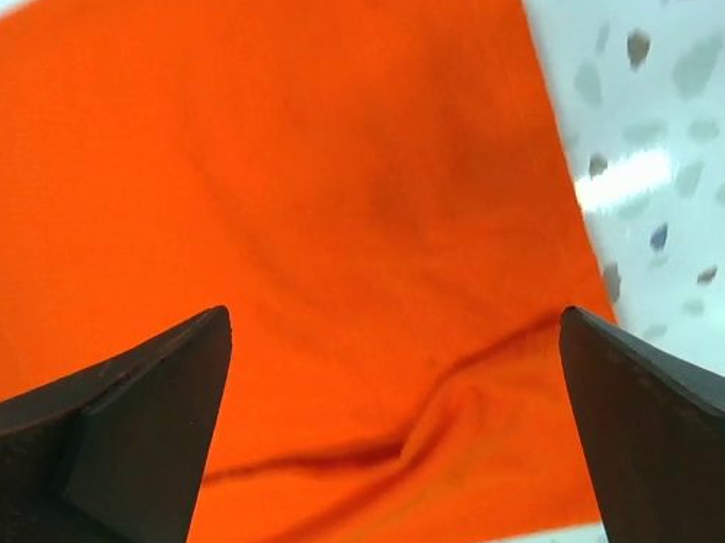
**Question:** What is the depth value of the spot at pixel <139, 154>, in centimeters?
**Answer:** 26.6cm

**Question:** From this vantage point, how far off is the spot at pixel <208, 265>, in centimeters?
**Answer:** 28.2cm

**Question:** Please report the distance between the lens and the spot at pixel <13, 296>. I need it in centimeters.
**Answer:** 31.2cm

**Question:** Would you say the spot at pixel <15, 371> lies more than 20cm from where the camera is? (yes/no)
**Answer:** Yes

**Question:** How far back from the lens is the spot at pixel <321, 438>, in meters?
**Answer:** 0.309m

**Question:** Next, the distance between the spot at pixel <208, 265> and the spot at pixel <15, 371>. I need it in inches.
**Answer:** 5.6in

